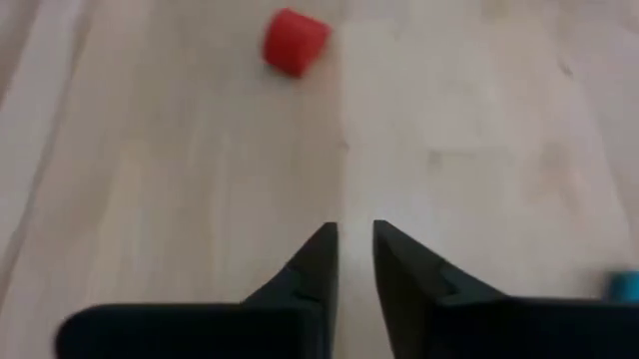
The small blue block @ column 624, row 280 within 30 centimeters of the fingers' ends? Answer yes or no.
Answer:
yes
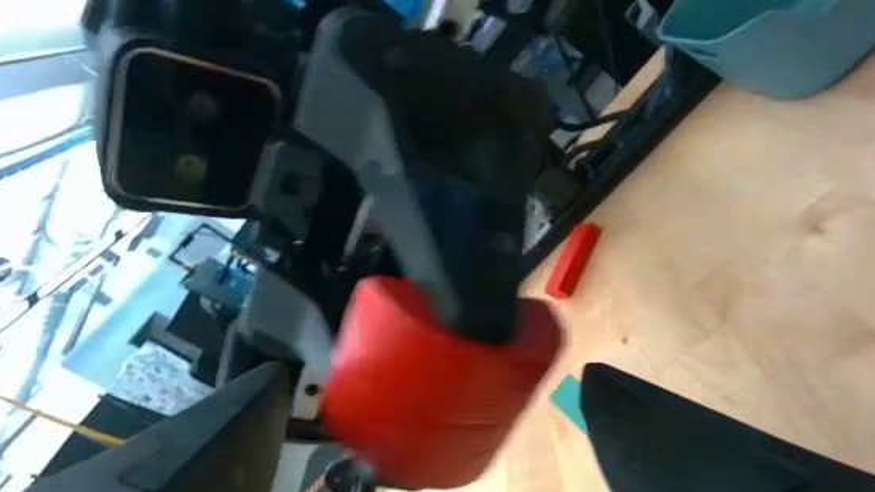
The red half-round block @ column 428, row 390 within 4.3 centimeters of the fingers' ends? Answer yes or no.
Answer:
yes
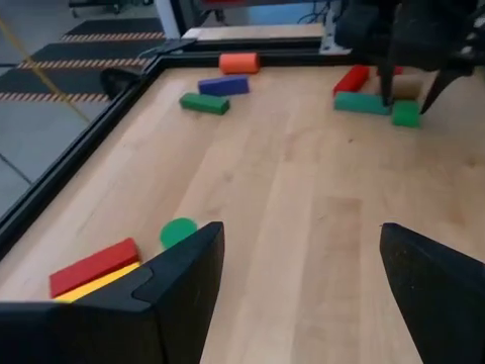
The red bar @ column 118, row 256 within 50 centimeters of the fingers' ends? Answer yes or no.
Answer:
yes
